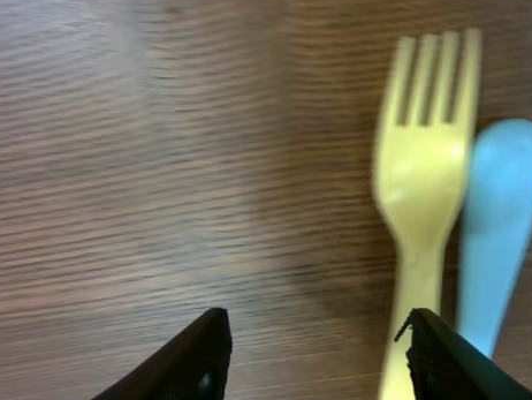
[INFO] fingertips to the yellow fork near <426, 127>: 0.059m
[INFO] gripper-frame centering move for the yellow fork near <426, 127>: right by 0.029m, then up by 0.044m
